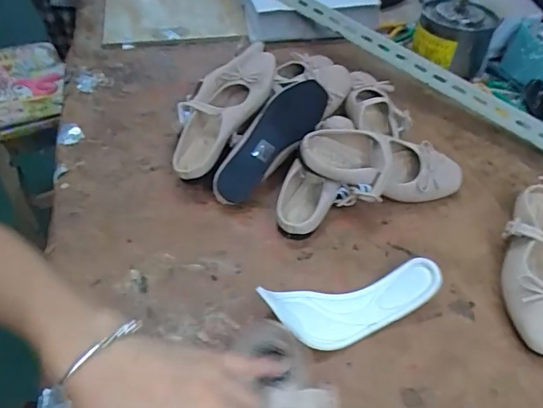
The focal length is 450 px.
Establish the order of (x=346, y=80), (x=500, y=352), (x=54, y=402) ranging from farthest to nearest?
(x=346, y=80) > (x=500, y=352) > (x=54, y=402)

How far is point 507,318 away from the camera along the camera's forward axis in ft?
1.73

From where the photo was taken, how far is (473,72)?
0.85 m

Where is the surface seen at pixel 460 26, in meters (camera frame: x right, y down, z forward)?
(0.346, -0.325, 0.822)

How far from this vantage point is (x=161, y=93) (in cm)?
82.5

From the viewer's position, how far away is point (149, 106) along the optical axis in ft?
2.59

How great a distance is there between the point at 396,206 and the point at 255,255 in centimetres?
21.4

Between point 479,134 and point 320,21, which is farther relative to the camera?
point 320,21

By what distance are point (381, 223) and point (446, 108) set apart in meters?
0.29

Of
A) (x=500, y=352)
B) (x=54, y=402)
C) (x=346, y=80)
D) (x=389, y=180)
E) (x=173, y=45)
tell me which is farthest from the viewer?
(x=173, y=45)

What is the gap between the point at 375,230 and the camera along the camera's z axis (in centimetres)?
60.6

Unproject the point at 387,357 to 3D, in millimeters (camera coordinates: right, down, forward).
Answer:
(126, 165, 486)

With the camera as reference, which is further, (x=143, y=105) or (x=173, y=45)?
(x=173, y=45)

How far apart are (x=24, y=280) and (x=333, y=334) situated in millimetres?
312

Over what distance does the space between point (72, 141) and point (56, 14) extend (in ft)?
3.31

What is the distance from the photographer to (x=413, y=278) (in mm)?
525

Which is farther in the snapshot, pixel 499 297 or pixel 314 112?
pixel 314 112

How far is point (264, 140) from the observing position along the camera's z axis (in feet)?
2.10

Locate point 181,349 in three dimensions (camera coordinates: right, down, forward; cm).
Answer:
(-6.1, 9.9, 30.5)

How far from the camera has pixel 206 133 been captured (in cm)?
67.6

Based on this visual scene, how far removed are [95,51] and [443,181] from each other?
28.38 inches

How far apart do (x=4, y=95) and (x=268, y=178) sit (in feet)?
2.73

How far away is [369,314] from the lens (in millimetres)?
515
